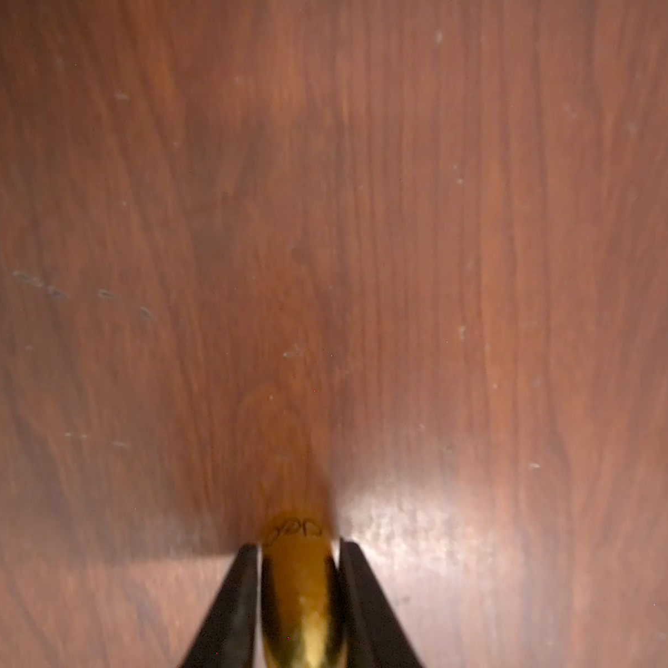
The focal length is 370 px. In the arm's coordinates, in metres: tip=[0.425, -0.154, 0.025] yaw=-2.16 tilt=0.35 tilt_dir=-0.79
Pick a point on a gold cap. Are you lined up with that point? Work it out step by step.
Gold cap: pixel (298, 589)
Going straight down, the gripper lands at: (302, 555)
Error right in the image ~ -0.003 m
Error up in the image ~ 0.006 m (measured parallel to the ground, though from here the point appears below the landing spot)
Image right, in the arm's axes = (cos(yaw), sin(yaw)) = (cos(-2.16), sin(-2.16)) = (-0.556, -0.831)
Image up, in the arm's axes = (-sin(yaw), cos(yaw)) = (0.831, -0.556)
Move = error right * image right + error up * image up = -0.003 * (-0.556, -0.831) + 0.006 * (0.831, -0.556) = (0.007, -0.001) m
Goal = tip + move = (0.425, -0.154) + (0.007, -0.001) = (0.432, -0.155) m
Length of the move = sqrt(0.007**2 + (-0.001)**2) = 0.007 m
Lined up (within 0.02 m)? 0.007 < 0.02, so yes
